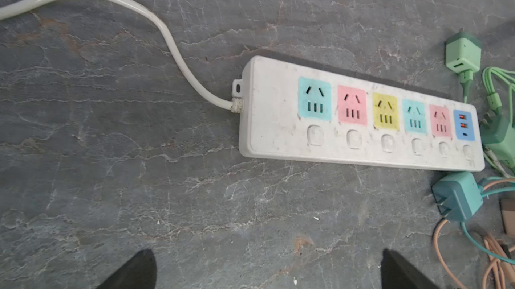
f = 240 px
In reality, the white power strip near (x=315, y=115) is 0.078 m wide.
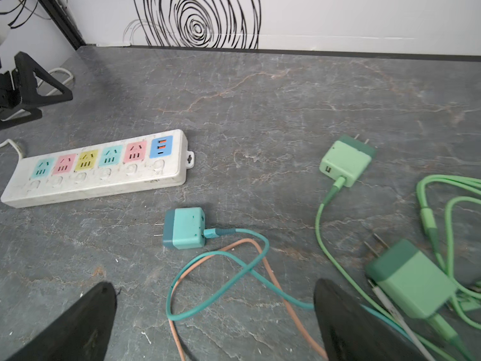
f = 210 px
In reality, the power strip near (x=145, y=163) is 0.084 m wide.
